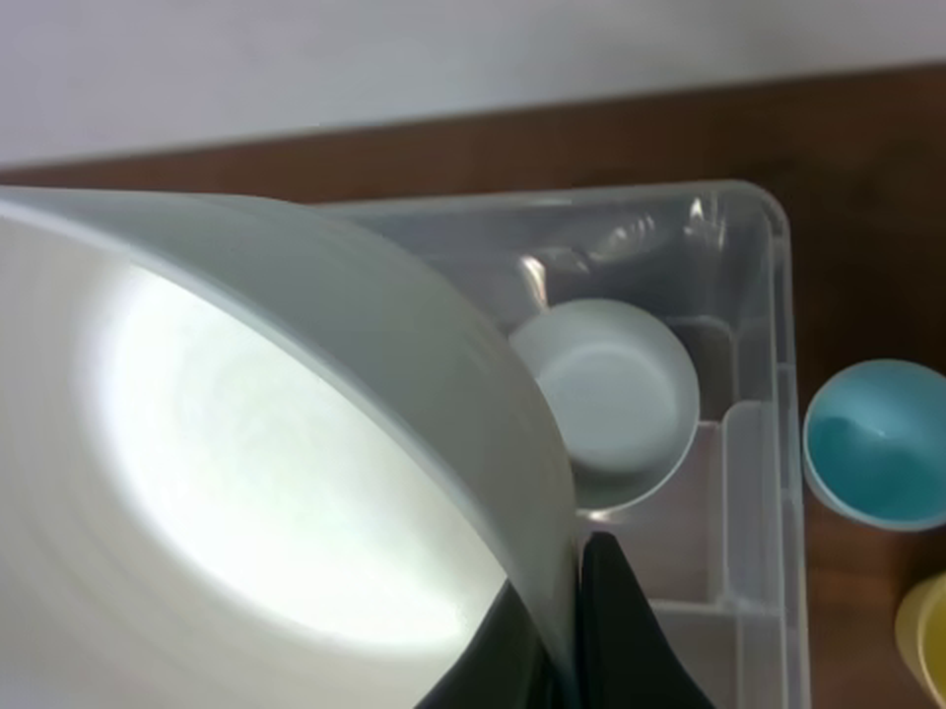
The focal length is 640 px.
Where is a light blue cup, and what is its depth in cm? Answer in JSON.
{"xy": [897, 459], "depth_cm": 30.5}
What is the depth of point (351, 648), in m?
0.142
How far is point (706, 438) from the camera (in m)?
0.384
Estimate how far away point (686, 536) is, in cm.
37.0
